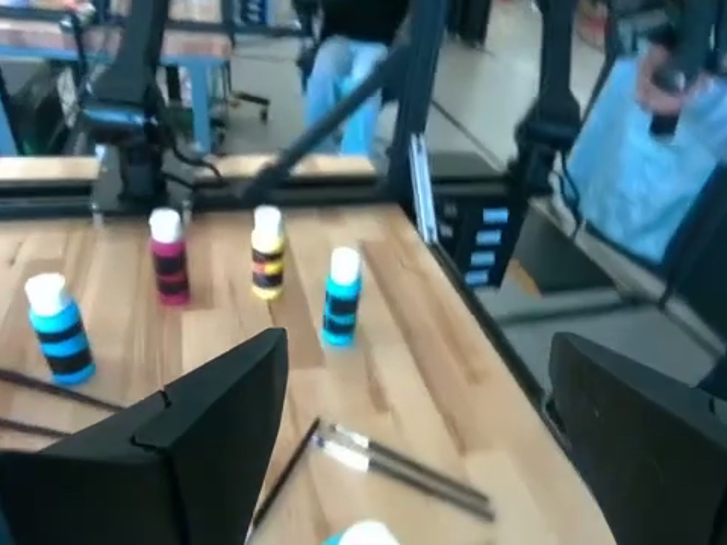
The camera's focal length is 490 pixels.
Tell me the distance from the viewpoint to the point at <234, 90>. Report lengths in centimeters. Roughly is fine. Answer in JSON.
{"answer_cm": 351}
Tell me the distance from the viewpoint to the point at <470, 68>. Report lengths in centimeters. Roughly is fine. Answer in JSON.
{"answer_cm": 489}
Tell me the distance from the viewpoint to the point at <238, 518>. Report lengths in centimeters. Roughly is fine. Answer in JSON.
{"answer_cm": 8}
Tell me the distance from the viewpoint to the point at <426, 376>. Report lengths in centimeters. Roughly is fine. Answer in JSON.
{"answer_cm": 49}
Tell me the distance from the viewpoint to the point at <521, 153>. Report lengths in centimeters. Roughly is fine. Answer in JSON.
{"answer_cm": 80}
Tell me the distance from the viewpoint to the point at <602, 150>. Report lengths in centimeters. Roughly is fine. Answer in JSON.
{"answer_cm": 228}
